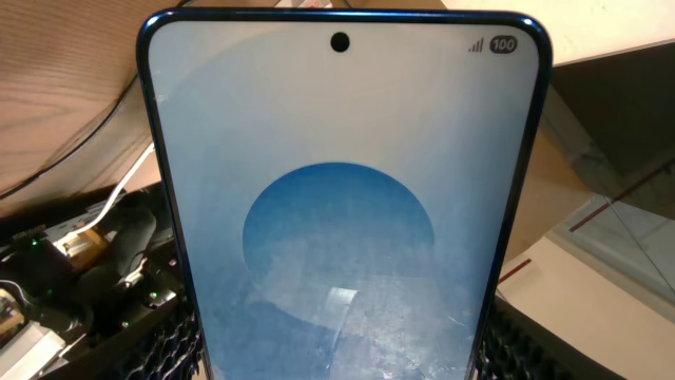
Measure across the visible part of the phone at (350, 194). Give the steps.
True span ≈ 7.8 cm
Opposite edges: (168, 194), (518, 194)
Span in pixels = 518 − 168 = 350 px
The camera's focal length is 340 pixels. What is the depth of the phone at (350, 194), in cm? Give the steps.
Distance = focal length × true span ÷ span in pixels = 340 × 7.8 ÷ 350 = 7.6 cm
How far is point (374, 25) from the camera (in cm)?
6.3
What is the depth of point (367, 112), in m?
0.069
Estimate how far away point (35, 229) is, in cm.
41.8
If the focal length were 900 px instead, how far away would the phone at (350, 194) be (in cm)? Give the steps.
Distance = focal length × true span ÷ span in pixels = 900 × 7.8 ÷ 350 = 20.1 cm
